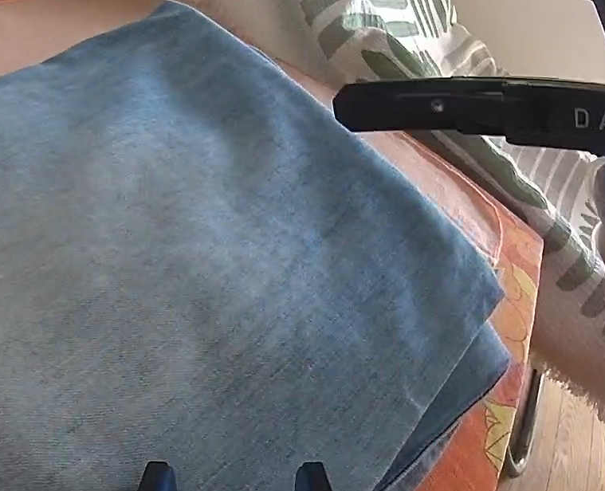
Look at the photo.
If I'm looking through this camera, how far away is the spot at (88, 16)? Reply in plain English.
From where the picture was taken, the spot at (88, 16) is about 44 centimeters away.
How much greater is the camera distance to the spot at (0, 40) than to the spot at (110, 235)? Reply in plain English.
Relative to the camera, the spot at (0, 40) is deeper than the spot at (110, 235) by 19 centimeters.
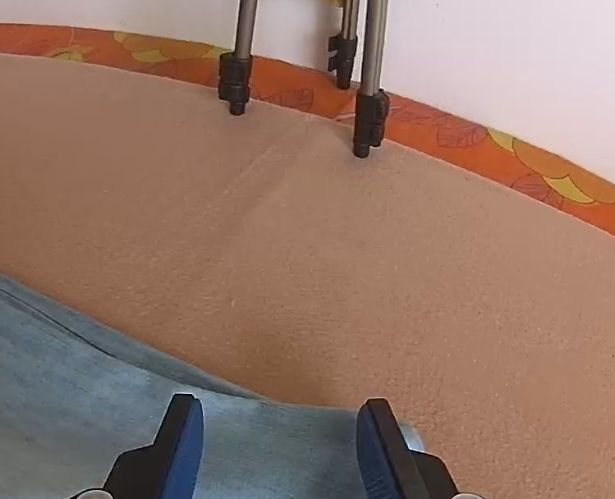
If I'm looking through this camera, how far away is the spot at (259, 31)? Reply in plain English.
From where the picture was taken, the spot at (259, 31) is about 46 centimeters away.
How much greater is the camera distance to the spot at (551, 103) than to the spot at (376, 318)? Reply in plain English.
Relative to the camera, the spot at (551, 103) is deeper than the spot at (376, 318) by 11 centimeters.
